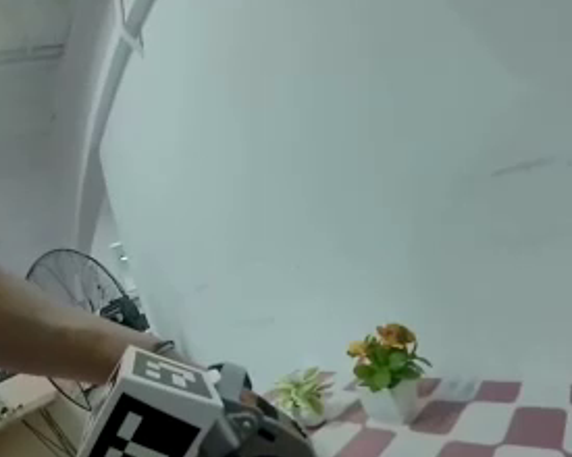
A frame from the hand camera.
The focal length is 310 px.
[request] Is point 568,221 farther from the camera than point 227,318? (Y/N)
[reply] N
[request] Next, the distance between point 227,318 and point 144,246.
[reply] Approx. 751 mm
[request] What's the distance from my viewpoint to point 215,79?
[reply] Approx. 869 mm
[request] Can you tell how far point 313,140 is from the camera?
[reply] Approx. 618 mm
[request] How much farther into the scene does point 144,246 lie than point 414,171?
[reply] Approx. 1073 mm
